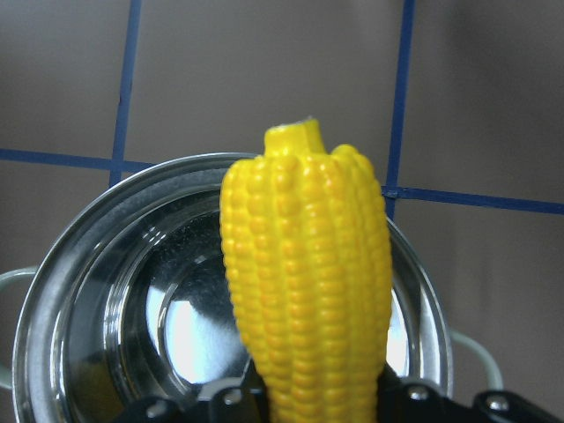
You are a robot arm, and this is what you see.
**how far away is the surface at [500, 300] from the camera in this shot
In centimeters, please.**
35.6 cm

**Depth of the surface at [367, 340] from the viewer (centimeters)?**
12.4 cm

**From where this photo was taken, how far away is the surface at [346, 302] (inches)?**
4.7 in

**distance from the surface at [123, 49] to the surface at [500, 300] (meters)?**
0.395 m

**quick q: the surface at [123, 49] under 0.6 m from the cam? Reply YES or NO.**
YES

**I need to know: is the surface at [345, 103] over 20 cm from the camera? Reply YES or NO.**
YES

